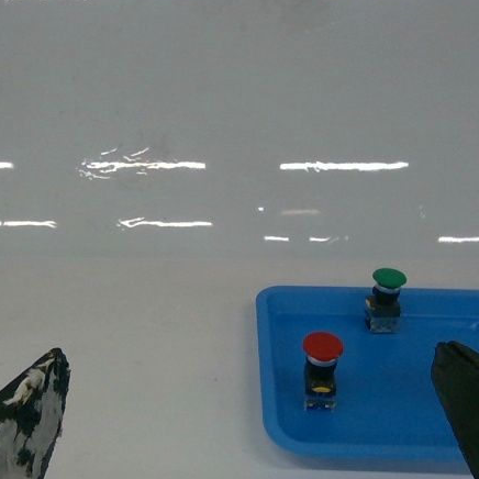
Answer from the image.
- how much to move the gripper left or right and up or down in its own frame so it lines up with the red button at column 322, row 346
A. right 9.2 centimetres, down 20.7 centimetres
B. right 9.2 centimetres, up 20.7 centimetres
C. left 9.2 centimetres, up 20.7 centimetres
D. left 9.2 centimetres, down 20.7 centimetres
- A
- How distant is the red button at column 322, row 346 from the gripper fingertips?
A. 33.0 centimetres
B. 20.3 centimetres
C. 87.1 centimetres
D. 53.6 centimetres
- A
